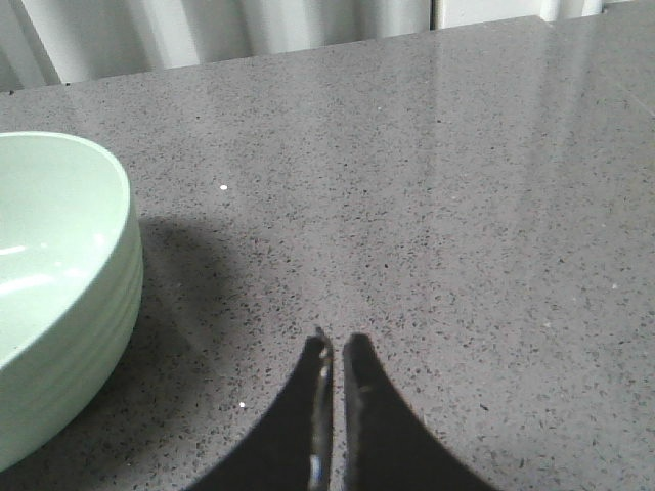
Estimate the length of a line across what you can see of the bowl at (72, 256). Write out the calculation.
Real span ≈ 14.5 cm
Edge pixels: (71, 136), (71, 419)
Span in the image = 419 - 136 = 283 px
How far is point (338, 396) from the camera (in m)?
0.091
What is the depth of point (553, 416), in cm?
23.0
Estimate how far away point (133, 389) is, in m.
0.264
